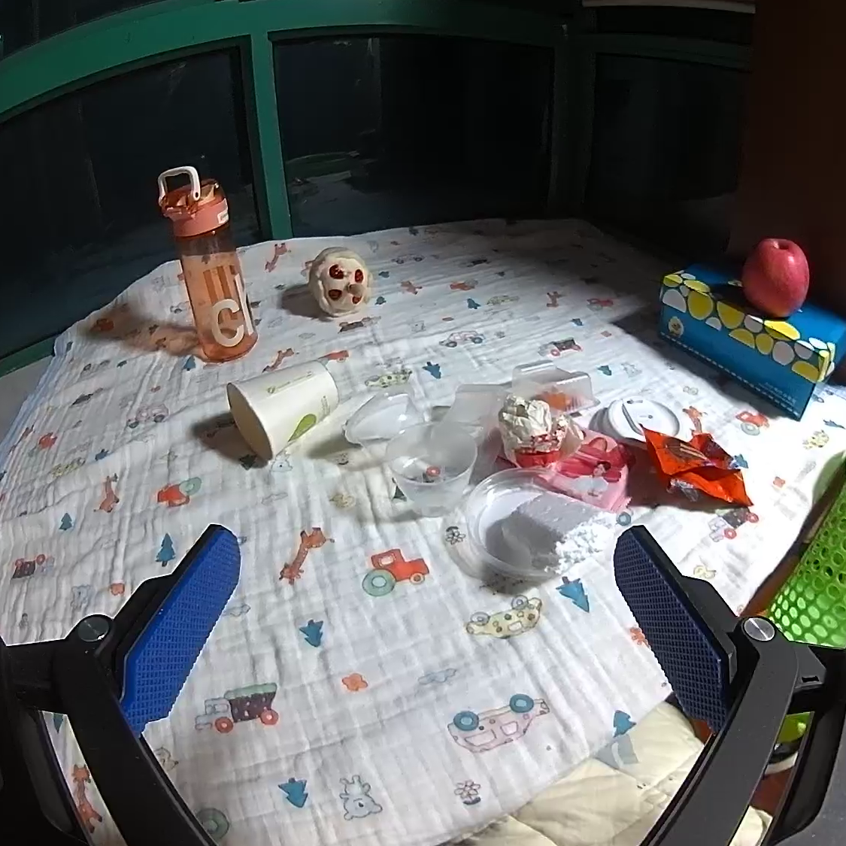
(1) the patterned cloth at <342, 729> vs the white foam chunk at <551, 532>, which is further away
Solution: I'd go with the white foam chunk.
(2) What is the longest dimension of the white paper cup at <275, 406>, in inches?
Solution: Estimated 3.8 inches.
(3) From this photo, how wide is the white paper cup at <275, 406>, in inches?
Solution: Roughly 2.4 inches.
(4) Please report the distance between the lens and the white paper cup at <275, 406>. Give it in inches.
Solution: About 14.5 inches from the camera.
(5) Q: distance between the white foam chunk at <551, 532> and the white paper cup at <275, 406>, in inches?
Solution: It comes to 9.3 inches.
